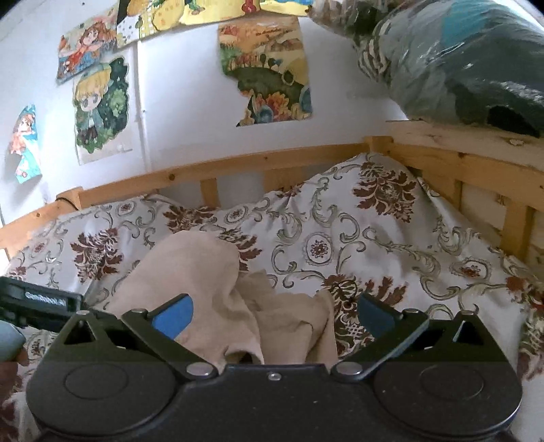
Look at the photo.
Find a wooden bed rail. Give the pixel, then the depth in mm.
(238, 167), 710 mm
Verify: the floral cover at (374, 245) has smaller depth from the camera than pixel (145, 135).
Yes.
